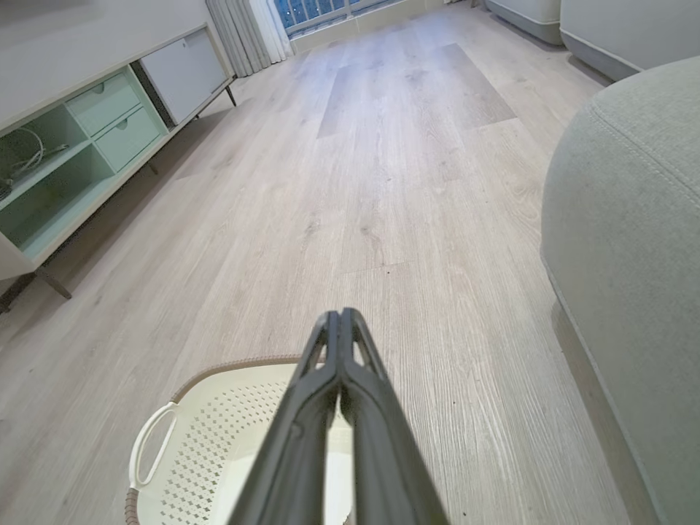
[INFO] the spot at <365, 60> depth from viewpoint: 249 cm
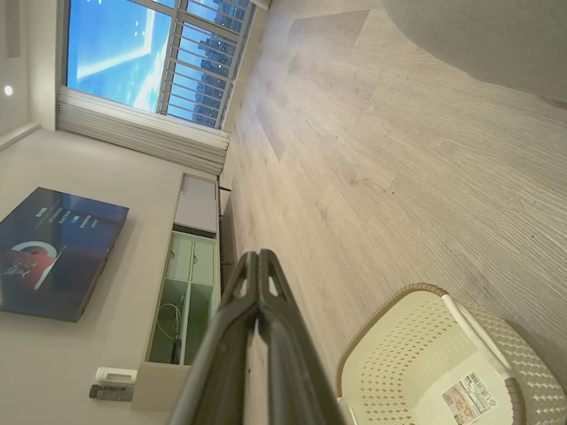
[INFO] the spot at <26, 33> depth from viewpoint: 297 cm
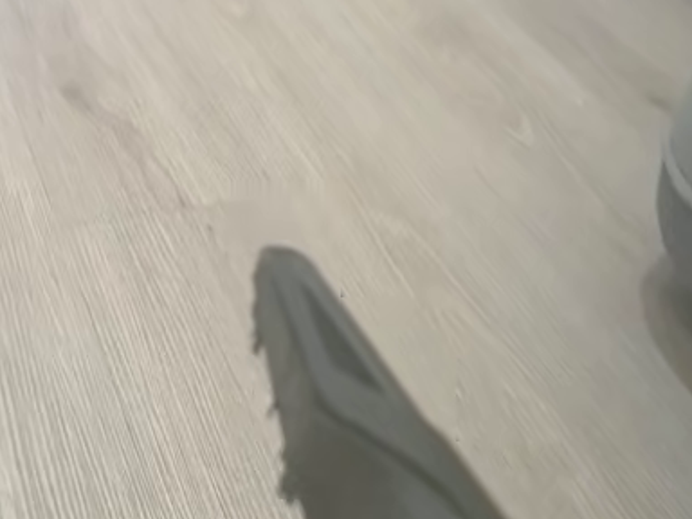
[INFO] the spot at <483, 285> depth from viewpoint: 73 cm
